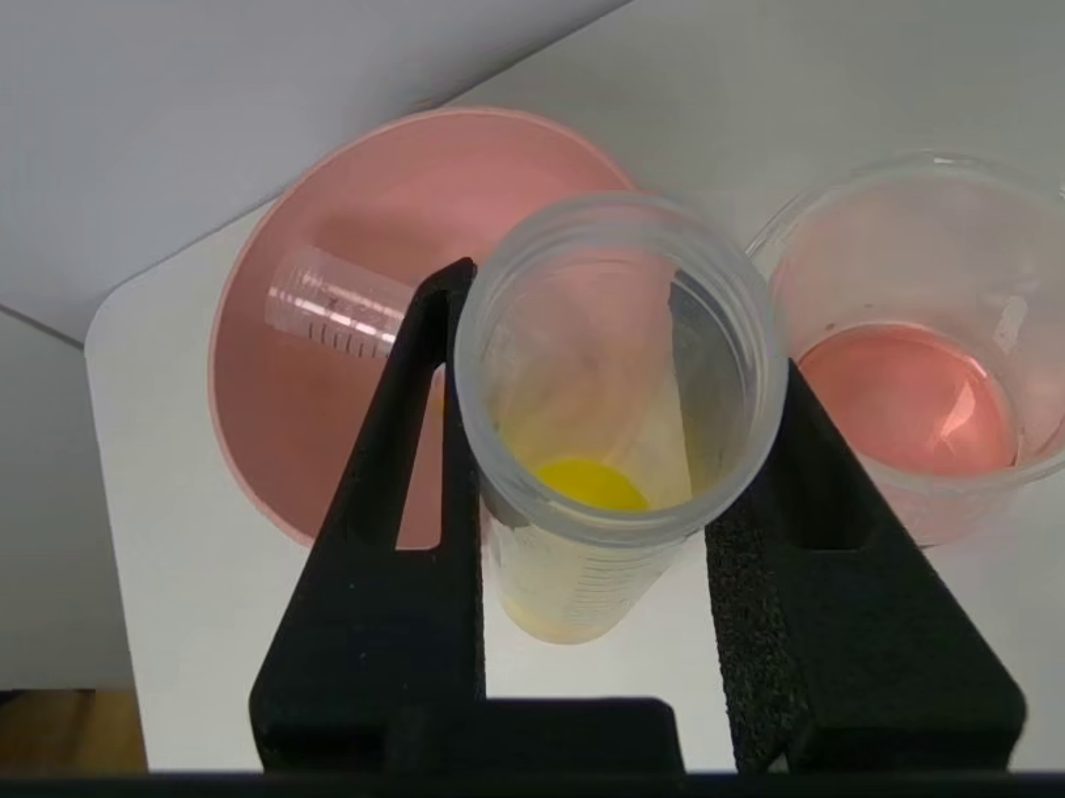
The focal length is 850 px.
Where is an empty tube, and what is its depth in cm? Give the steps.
Location: (332, 308)
Opposite edges: (320, 343), (351, 265)
Size in pixels = √((351 − 320)² + (343 − 265)²) = 84 px
Physical size ≈ 2.9 cm
Depth = focal length × physical size / size in pixels = 850 × 2.9 / 84 = 29.3 cm
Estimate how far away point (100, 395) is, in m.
0.382
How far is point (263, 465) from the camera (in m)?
0.266
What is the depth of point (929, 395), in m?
0.274
